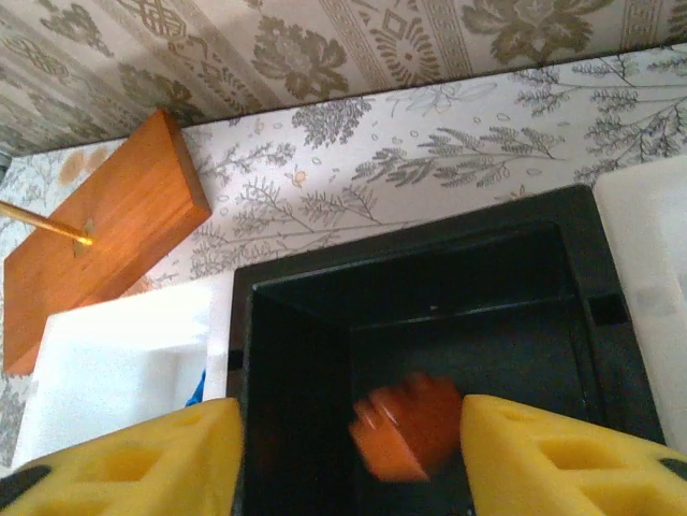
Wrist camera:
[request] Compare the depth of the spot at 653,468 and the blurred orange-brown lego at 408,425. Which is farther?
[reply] The blurred orange-brown lego at 408,425.
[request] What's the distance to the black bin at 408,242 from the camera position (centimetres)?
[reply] 12.8 cm.
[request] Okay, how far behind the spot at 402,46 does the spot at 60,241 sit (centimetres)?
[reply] 10.6 cm.
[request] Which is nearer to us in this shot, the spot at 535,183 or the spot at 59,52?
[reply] The spot at 535,183.
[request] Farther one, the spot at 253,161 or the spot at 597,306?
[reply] The spot at 253,161.
